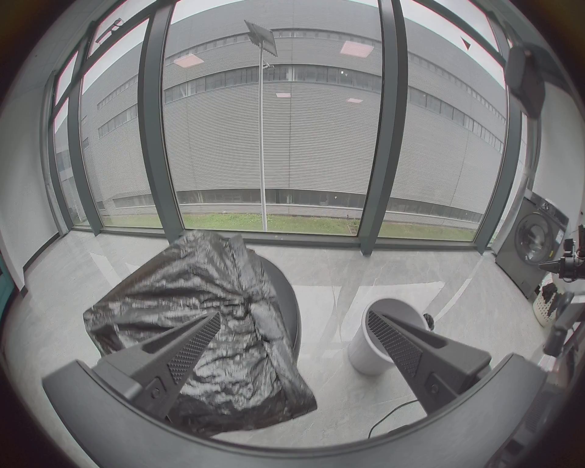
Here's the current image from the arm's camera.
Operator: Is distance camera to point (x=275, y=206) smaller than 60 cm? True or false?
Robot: false
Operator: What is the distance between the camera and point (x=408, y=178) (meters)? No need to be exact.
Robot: approx. 0.88 m
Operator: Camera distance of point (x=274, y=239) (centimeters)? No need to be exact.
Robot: approx. 110 cm
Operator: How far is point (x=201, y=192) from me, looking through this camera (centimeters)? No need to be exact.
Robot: approx. 101 cm
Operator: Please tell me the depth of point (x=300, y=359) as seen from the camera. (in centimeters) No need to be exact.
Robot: approx. 50 cm
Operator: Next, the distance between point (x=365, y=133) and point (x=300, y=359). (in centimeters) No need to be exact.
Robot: approx. 116 cm
